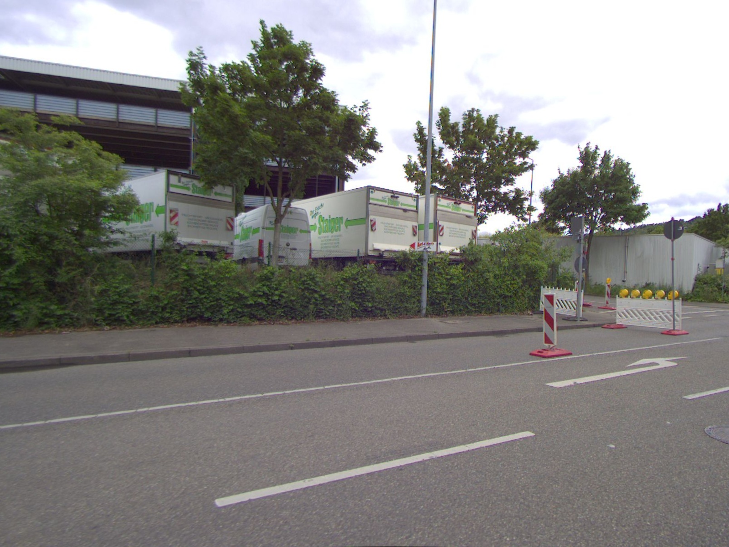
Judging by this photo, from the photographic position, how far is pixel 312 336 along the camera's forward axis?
1006cm

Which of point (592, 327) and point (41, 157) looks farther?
point (592, 327)

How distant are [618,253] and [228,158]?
33.0 metres

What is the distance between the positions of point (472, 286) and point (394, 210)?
4.12m

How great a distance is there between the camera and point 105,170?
1121cm

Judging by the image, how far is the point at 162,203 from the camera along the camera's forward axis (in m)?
13.6

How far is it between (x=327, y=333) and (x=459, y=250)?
33.1ft

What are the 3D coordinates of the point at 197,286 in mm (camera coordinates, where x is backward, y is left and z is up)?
(-11836, 4249, -307)

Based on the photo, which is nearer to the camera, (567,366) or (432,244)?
(567,366)

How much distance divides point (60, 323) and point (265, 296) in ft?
14.9

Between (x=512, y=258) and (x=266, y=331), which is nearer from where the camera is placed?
(x=266, y=331)

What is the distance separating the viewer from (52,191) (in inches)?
408

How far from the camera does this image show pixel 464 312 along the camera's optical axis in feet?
50.7

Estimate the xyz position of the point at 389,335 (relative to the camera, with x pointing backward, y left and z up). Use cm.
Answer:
(-1102, -64, -146)

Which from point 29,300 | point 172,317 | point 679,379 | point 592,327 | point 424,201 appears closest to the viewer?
point 679,379

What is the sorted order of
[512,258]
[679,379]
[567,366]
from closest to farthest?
[679,379] < [567,366] < [512,258]

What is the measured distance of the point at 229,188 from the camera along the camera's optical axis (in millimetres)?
15440

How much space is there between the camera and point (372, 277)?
14014mm

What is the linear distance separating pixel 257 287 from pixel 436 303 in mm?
6290

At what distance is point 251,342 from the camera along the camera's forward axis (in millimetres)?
9406

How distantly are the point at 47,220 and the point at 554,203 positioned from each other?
3280 cm

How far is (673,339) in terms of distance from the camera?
10768 millimetres

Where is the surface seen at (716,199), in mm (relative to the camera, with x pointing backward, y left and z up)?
(-57320, -47320, 9581)
